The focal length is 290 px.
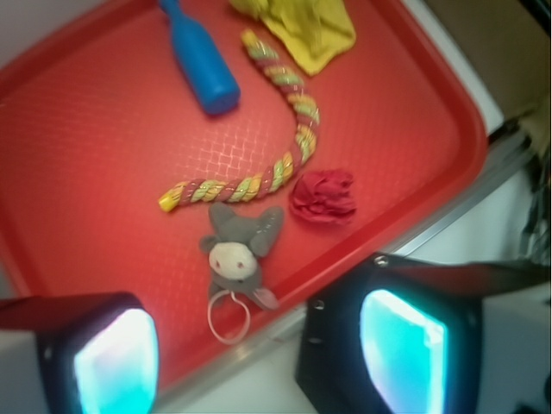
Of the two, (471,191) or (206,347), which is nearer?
(206,347)

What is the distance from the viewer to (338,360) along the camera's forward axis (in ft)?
0.660

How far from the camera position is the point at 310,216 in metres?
0.212

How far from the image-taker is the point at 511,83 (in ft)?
0.804

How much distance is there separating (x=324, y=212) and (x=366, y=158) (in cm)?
7.2

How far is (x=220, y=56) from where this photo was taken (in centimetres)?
21.5

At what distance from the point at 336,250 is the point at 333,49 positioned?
6.75 inches

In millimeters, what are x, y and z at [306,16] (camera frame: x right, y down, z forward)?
(36, -160, 225)

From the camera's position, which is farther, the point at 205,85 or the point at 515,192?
the point at 515,192

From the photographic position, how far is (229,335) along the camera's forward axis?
8.16 inches

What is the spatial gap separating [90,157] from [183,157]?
7.5cm

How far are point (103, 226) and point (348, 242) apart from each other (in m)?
0.196

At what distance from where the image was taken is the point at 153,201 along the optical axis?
226 millimetres

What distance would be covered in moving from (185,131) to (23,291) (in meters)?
0.174

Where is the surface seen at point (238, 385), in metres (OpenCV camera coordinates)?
(-0.019, 0.140, 0.222)

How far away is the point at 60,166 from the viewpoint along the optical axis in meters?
0.223

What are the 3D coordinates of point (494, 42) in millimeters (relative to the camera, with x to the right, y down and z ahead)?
(220, -159, 240)

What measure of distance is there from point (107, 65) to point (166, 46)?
5.2cm

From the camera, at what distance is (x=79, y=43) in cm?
22.8

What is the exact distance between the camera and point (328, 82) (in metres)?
0.242
